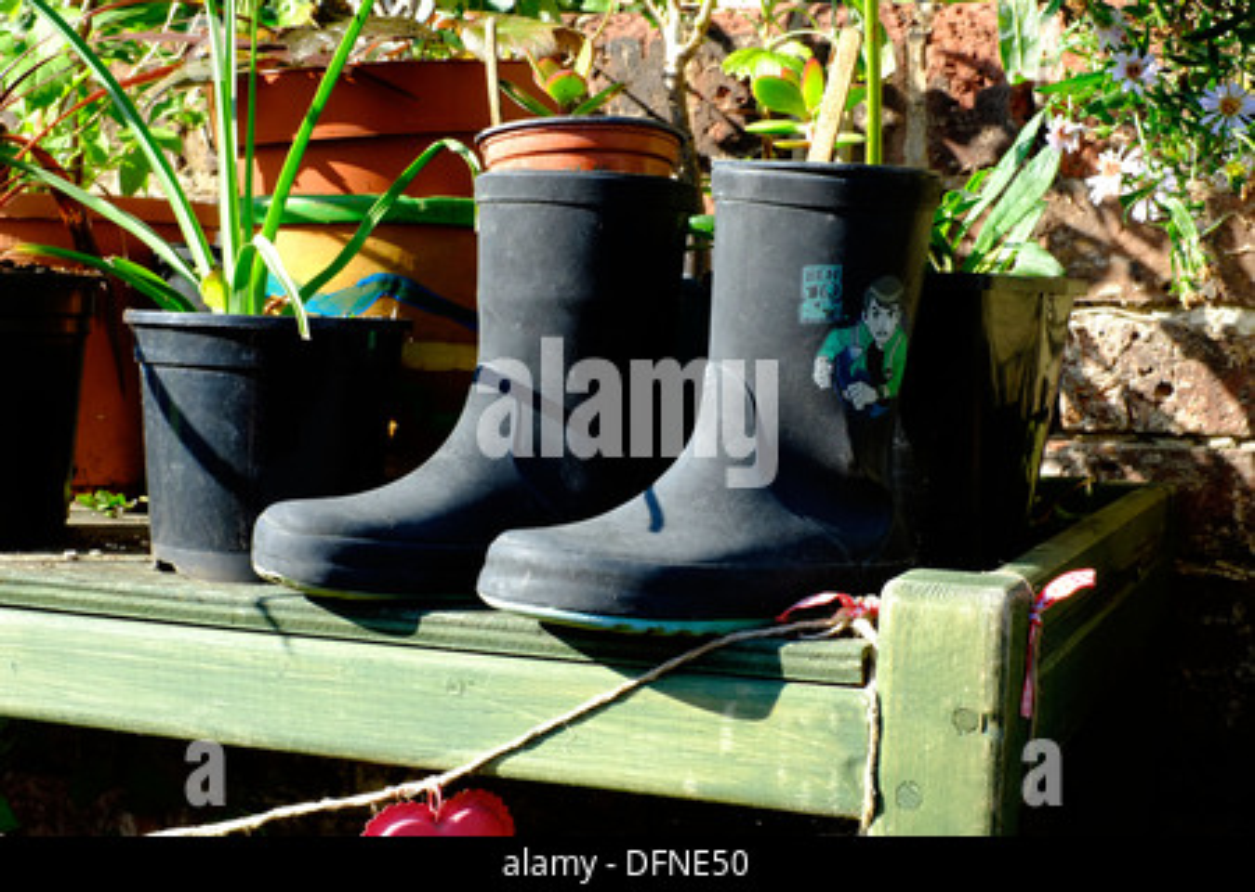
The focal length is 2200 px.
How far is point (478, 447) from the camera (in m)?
1.12
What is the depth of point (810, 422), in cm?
104.5
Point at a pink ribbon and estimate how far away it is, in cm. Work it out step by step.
Location: (1036, 614)
Edges: (1022, 714), (1075, 570)
Apparent span = sqrt((1075 - 1022)^2 + (714 - 570)^2) = 153 px
True span: about 6.8 cm
Depth = focal length * true span / apparent span = 2200 * 6.8 / 153 = 97.8 cm
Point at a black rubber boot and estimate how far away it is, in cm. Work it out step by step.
Location: (762, 425)
Edges: (640, 631), (902, 168)
Apparent span = sqrt((902 - 640)^2 + (631 - 168)^2) = 532 px
True span: about 25.1 cm
Depth = focal length * true span / apparent span = 2200 * 25.1 / 532 = 103.8 cm
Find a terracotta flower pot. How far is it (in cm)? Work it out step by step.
Location: (377, 124)
Edges: (255, 143), (520, 110)
Apparent span = sqrt((520 - 255)^2 + (143 - 110)^2) = 267 px
True span: about 16.2 cm
Depth = focal length * true span / apparent span = 2200 * 16.2 / 267 = 133.5 cm
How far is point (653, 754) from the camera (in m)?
0.98
